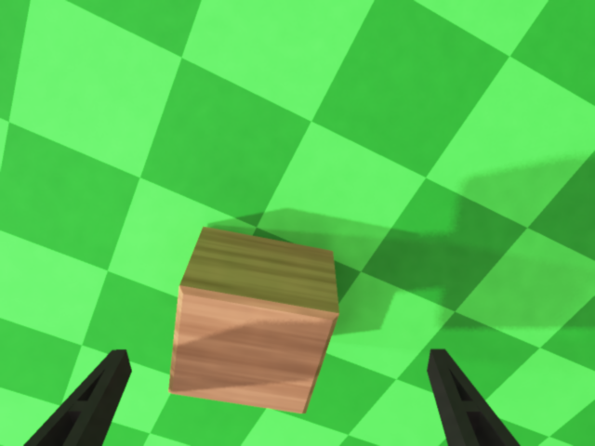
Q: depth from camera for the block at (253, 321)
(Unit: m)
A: about 0.12 m
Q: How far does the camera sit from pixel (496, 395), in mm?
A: about 186 mm
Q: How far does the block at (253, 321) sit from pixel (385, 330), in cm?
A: about 7 cm
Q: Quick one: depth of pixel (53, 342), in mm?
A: about 175 mm
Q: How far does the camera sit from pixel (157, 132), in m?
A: about 0.13 m
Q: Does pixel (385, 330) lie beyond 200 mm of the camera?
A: no
